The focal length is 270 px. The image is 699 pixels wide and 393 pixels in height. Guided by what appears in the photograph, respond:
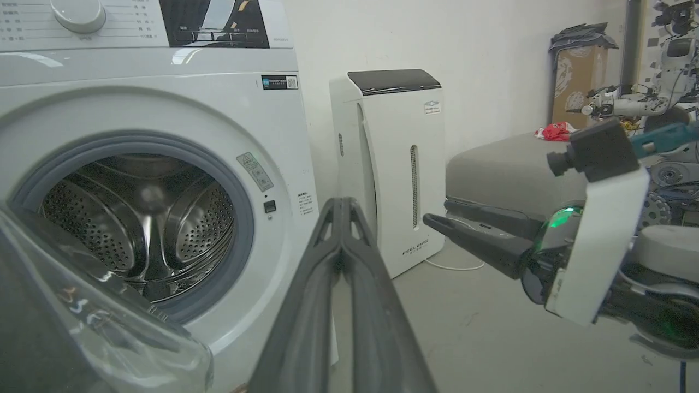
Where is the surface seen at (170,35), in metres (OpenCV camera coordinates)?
(-0.251, -0.222, 0.372)

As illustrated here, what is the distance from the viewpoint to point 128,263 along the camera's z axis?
0.45 m

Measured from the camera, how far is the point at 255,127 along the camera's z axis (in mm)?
459

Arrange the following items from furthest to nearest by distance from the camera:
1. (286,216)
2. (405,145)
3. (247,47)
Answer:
(405,145) > (286,216) > (247,47)

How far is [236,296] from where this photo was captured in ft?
1.70

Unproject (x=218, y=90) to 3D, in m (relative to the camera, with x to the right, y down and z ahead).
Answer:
(-0.200, -0.157, 0.418)

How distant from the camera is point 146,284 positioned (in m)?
0.46

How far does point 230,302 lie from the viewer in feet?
1.68

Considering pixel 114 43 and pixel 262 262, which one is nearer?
pixel 114 43

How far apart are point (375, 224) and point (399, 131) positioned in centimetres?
31.3

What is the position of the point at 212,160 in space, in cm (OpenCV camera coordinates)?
(-22.2, -4.9, 44.6)

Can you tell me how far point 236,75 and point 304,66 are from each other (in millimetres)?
585

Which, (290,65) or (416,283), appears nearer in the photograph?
(290,65)

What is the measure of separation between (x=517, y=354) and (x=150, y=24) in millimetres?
1017

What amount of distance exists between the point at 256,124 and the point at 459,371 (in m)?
0.73

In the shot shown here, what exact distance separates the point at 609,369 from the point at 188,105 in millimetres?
1059

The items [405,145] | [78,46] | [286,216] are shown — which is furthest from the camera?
[405,145]

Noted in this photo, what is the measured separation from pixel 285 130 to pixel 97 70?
27.0 cm

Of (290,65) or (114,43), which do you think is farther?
(290,65)

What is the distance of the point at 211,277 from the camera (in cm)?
48.9

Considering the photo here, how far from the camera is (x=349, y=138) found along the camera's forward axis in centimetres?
85.9

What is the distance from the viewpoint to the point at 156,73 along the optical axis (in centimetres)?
37.1

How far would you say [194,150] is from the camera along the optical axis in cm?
43.0
